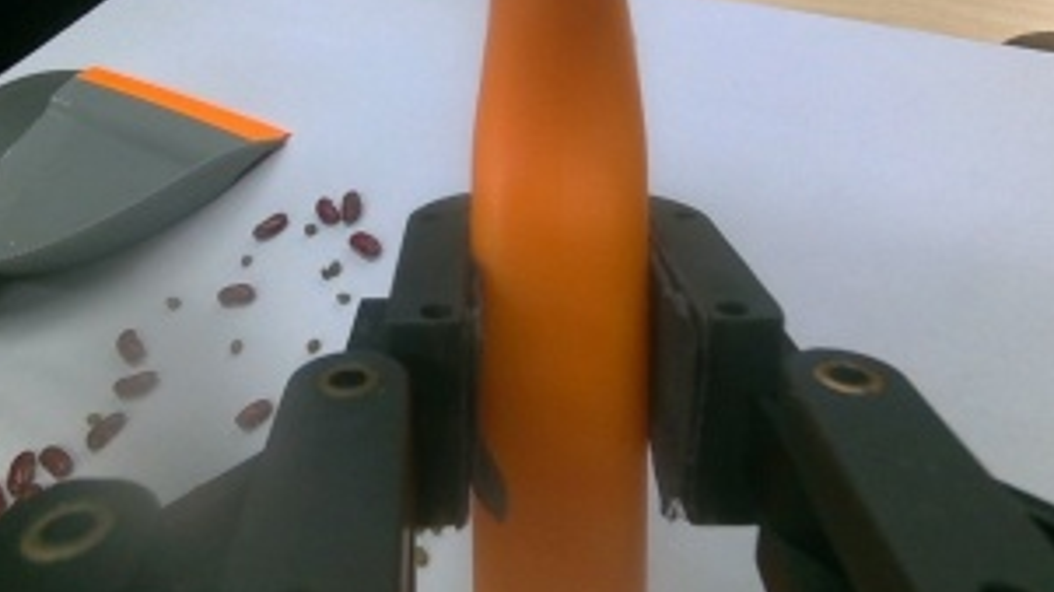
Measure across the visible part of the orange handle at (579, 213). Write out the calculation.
Real size ≈ 2.0 cm
Endpoints: (474, 213), (646, 213)
Apparent size = 646 − 474 = 172 px
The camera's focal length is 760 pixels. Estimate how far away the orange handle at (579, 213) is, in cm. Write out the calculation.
Depth = focal length × real size ÷ apparent size = 760 × 2.0 ÷ 172 = 8.8 cm
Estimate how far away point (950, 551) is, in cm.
4.9
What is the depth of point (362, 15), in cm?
43.9
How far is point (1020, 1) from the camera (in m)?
0.355
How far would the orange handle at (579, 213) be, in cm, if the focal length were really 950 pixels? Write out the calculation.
Depth = focal length × real size ÷ apparent size = 950 × 2.0 ÷ 172 = 11.0 cm
